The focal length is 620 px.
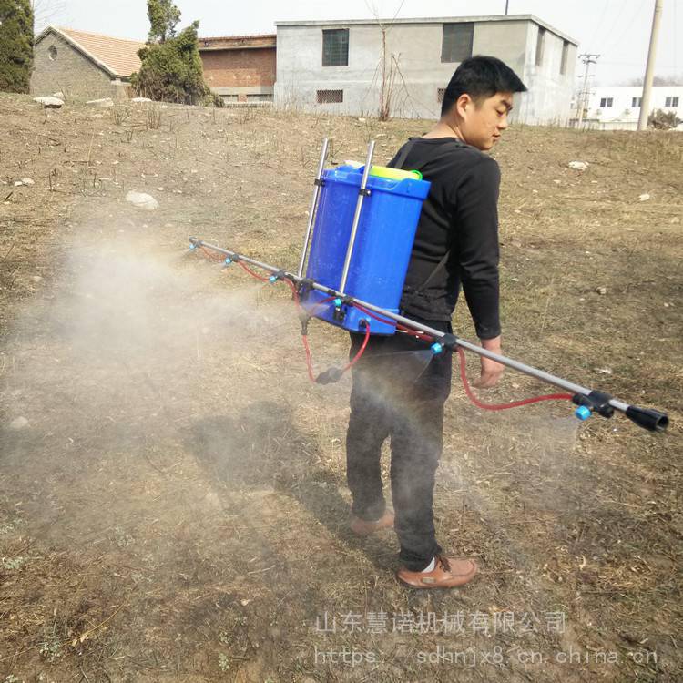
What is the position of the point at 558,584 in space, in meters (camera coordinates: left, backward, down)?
(-0.82, -2.34, 0.91)

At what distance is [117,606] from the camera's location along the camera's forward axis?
216cm

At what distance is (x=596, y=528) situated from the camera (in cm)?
265

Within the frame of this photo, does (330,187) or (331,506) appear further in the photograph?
(331,506)

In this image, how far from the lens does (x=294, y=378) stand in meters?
4.06

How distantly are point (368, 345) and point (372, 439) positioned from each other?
1.22ft

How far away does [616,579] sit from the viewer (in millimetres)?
2359

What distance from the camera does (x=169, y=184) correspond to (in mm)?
8023

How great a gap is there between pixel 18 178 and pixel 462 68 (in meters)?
7.01

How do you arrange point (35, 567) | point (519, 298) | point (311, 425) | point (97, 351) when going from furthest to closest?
1. point (519, 298)
2. point (97, 351)
3. point (311, 425)
4. point (35, 567)

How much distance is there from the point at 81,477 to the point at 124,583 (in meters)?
0.78

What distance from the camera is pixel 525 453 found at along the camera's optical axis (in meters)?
3.26

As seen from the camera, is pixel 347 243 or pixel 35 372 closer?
pixel 347 243

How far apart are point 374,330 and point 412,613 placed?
1.03 meters

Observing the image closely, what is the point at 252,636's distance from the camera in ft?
6.80

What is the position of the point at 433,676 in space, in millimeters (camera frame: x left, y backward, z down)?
(-291, -1961, 1053)

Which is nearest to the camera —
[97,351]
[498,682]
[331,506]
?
[498,682]

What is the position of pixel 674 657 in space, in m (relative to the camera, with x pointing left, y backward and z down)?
(-1.08, -2.02, 1.03)

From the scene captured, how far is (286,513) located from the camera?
272 centimetres

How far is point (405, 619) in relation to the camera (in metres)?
2.18

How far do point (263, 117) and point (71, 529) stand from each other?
981cm

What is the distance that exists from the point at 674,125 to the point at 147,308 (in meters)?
29.9

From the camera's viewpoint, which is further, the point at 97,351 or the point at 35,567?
the point at 97,351
